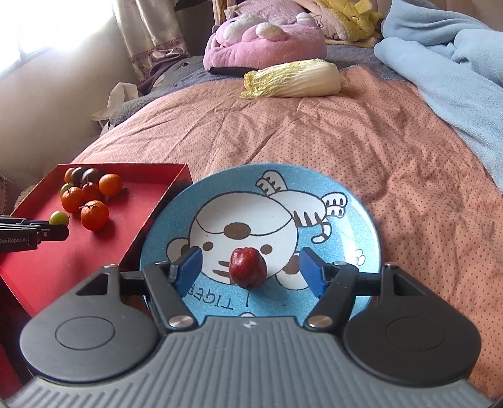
Question: Which direction in the image, down or up, should the orange at pixel (110, 183) be moved toward the red fruit at pixel (247, 265)?
Answer: Down.

Question: Horizontally in the photo, is the path from the red fruit at pixel (247, 265) to the orange at pixel (110, 183) to the right or to the left?
Answer: Left.

Question: Seen from the wrist camera, is moving the red fruit at pixel (247, 265) toward the red tray at pixel (119, 243) a move to the right or to the left?
Answer: Left.

Question: Is the red fruit at pixel (247, 265) less than 6 centimeters wide from edge to edge? (Y/N)
Answer: Y.

Question: The red tray at pixel (119, 243) is the destination. Which way should the blue cartoon plate at pixel (278, 210) be pushed: left or right?
Answer: Left.

Question: Moving the red fruit at pixel (247, 265) horizontally to reach the green fruit at pixel (58, 218): right or left?
Answer: Left.

